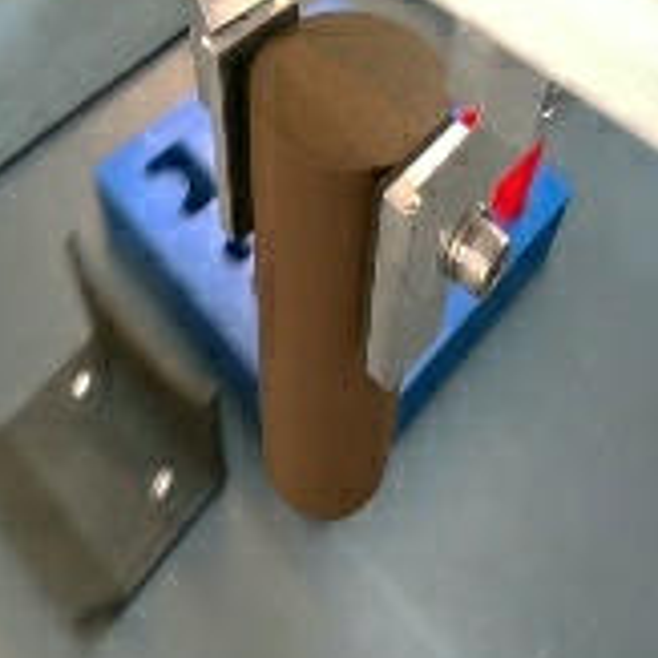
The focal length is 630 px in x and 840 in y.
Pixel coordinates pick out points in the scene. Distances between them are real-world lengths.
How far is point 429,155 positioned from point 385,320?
2.6cm

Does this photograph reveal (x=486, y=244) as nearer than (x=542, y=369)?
Yes

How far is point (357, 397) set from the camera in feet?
0.497

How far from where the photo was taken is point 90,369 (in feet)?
1.291

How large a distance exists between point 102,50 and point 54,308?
0.189 meters

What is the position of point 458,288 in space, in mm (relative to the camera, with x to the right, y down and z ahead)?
(78, -18, 388)

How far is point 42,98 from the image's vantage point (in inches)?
19.43

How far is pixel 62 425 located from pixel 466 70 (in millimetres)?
335

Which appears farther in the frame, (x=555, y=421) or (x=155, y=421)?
(x=555, y=421)

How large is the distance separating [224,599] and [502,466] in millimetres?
180

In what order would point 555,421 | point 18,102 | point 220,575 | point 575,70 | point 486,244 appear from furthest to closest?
1. point 18,102
2. point 555,421
3. point 220,575
4. point 486,244
5. point 575,70

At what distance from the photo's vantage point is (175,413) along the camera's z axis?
354mm

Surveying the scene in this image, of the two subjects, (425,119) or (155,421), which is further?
(155,421)

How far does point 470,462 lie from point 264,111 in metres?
0.305

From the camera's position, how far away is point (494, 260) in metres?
0.111

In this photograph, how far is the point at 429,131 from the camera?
118mm

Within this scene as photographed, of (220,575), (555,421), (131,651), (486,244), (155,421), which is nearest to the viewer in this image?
(486,244)

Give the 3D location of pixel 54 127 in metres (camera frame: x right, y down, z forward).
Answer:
(-0.219, -0.121, 0.500)

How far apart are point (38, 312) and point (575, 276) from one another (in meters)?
0.379

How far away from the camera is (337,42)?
0.130 metres

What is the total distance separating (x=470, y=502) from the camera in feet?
1.243

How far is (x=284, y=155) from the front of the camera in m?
0.115

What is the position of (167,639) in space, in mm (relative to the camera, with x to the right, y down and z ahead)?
(-88, 127, 329)
